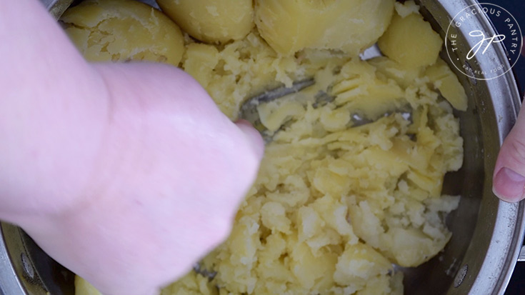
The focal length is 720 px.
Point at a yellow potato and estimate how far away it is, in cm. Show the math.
Position in the image: (411, 41)
Edges: (384, 33), (439, 51)
Apparent size = sqrt((439 - 384)**2 + (51 - 33)**2) = 58 px
Real size ~ 2.9 cm
Depth = focal length * real size / apparent size = 720 * 2.9 / 58 = 36.0 cm
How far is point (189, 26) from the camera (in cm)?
36.2
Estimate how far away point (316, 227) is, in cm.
37.4
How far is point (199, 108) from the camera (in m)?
0.26
